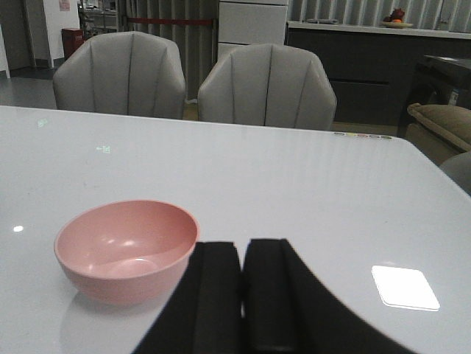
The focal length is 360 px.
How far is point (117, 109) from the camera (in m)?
1.42
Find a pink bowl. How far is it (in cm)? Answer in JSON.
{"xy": [123, 252], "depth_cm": 40.0}
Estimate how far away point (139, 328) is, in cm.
32.3
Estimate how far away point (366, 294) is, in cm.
38.1
